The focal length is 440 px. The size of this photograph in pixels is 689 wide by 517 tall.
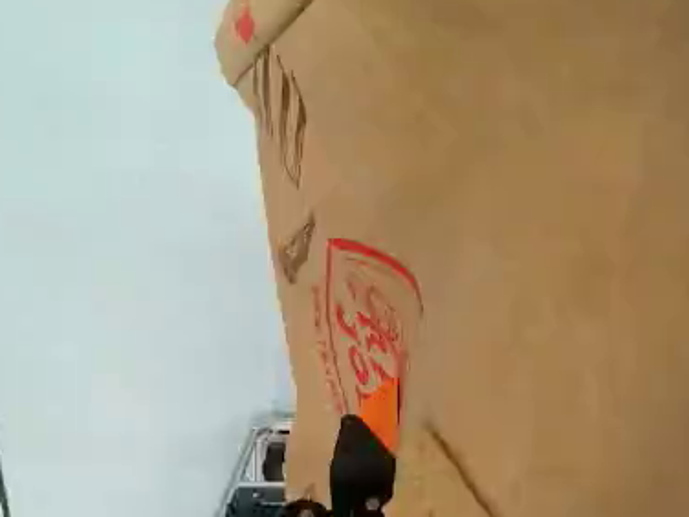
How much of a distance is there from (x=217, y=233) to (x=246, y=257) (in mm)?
76

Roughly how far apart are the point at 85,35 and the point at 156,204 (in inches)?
12.63

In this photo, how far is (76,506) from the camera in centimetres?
105.6

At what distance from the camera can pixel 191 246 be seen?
3.266ft

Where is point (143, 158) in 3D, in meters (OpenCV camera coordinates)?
(-0.394, -0.191, 0.979)

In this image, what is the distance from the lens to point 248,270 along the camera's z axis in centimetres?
100.1

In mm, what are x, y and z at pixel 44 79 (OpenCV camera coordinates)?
(-559, -328, 965)

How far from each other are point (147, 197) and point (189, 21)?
34.3 cm

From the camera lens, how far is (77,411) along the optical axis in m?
1.031

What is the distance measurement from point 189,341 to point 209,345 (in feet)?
0.142

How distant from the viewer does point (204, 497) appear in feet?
3.459

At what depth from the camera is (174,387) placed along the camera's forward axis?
1027 mm

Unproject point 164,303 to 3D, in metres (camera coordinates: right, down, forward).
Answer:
(-0.387, 0.104, 1.008)

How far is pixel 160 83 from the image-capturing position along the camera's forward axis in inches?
38.04

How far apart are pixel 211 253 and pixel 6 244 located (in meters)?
0.402

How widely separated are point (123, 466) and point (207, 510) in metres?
0.224

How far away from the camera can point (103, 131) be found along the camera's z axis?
0.974m

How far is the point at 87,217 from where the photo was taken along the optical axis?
990 millimetres
